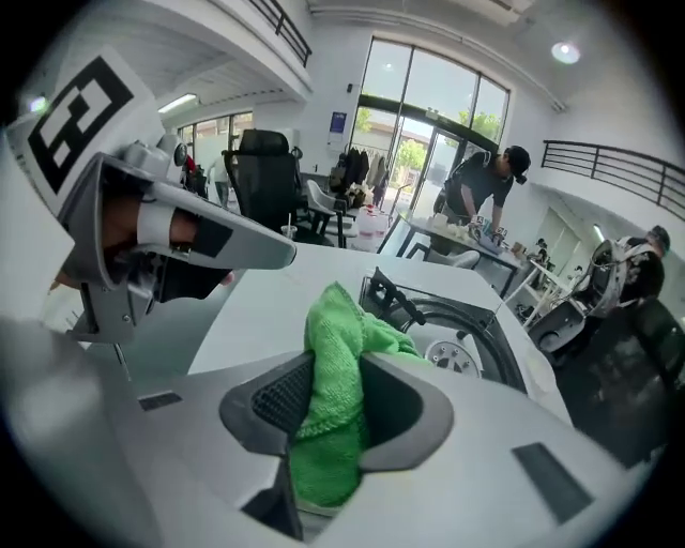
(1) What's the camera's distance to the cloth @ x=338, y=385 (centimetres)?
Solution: roughly 7.7 centimetres
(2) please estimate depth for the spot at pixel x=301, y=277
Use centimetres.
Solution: roughly 31.3 centimetres
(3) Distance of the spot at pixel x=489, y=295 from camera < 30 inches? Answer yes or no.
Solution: yes
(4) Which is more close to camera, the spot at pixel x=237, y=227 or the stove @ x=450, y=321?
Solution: the spot at pixel x=237, y=227
